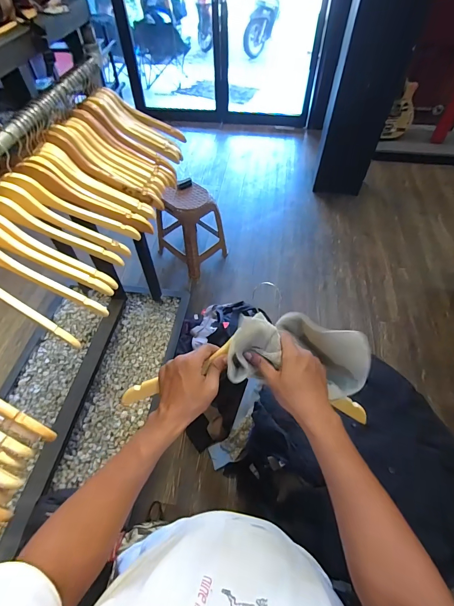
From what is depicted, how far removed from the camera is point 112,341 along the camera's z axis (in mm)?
1627

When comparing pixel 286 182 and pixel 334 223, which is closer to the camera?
pixel 334 223

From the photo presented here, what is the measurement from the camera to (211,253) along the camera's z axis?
208.1 centimetres

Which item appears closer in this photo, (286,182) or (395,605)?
(395,605)

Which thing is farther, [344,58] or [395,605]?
[344,58]

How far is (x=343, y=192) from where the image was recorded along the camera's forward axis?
2.471 m

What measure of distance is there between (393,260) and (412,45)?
1.241m

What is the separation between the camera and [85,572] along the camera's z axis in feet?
1.198

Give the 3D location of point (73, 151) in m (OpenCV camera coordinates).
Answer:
(-0.349, -0.345, 0.702)

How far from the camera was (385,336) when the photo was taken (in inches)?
69.18

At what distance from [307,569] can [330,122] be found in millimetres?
2460

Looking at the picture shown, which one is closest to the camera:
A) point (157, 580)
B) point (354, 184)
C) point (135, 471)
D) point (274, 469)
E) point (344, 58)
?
point (157, 580)

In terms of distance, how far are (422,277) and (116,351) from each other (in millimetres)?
1926

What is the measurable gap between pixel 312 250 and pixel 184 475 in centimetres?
156.1

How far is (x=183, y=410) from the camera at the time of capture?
1.441ft

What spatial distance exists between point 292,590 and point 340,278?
1.865 metres

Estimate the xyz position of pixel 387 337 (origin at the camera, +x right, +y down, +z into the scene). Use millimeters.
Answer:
(906, 194, 1749)

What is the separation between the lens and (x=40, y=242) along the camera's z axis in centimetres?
60.3

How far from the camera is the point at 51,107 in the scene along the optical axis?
665 millimetres

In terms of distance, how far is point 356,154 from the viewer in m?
2.262

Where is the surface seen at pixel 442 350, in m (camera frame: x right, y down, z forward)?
(1.180, 0.258, 1.698)

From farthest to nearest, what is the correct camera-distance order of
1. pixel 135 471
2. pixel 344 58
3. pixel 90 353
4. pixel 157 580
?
pixel 344 58 → pixel 90 353 → pixel 135 471 → pixel 157 580

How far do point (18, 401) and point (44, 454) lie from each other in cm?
33.1
